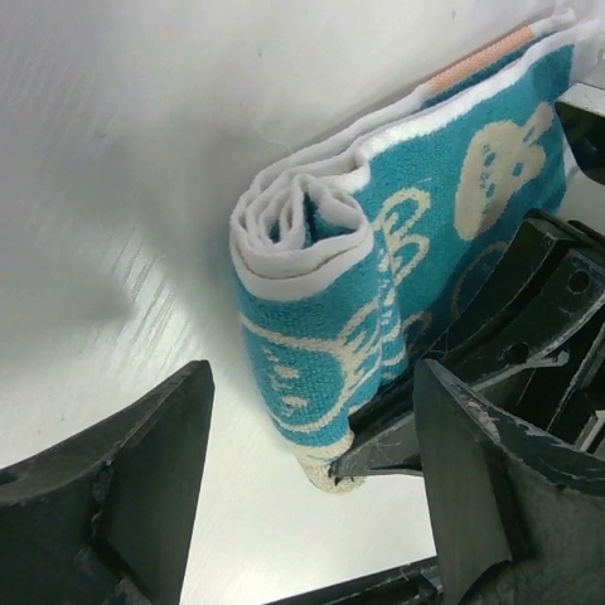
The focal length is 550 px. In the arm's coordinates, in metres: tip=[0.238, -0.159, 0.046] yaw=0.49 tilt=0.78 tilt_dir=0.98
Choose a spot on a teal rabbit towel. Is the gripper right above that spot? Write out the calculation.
Teal rabbit towel: pixel (318, 316)
Spot straight below the gripper: (279, 349)
Gap right in the image: about 0.008 m
Gap up in the image: about 0.011 m
Image right, in the arm's axes = (cos(yaw), sin(yaw)) = (cos(0.49), sin(0.49)) = (0.882, 0.471)
Image up, in the arm's axes = (-sin(yaw), cos(yaw)) = (-0.471, 0.882)
Move = gap right * image right + gap up * image up = 0.008 * (0.882, 0.471) + 0.011 * (-0.471, 0.882) = (0.002, 0.013) m
Target = tip + move = (0.238, -0.159) + (0.002, 0.013) = (0.240, -0.146) m
Length of the move = sqrt(0.002^2 + 0.013^2) = 0.013 m
Lined up (within 0.02 m)? 0.013 < 0.02, so yes
